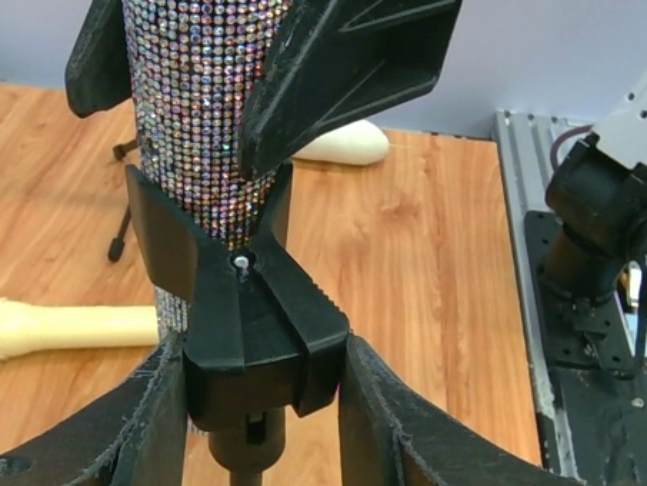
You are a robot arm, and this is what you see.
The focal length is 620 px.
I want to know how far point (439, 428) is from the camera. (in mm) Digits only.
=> 92
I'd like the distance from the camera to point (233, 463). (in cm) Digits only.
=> 17.5
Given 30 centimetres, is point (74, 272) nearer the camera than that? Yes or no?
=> no
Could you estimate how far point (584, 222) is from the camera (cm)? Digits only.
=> 51.4
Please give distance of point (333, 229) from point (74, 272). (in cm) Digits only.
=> 25.7
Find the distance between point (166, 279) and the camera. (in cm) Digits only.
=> 15.9
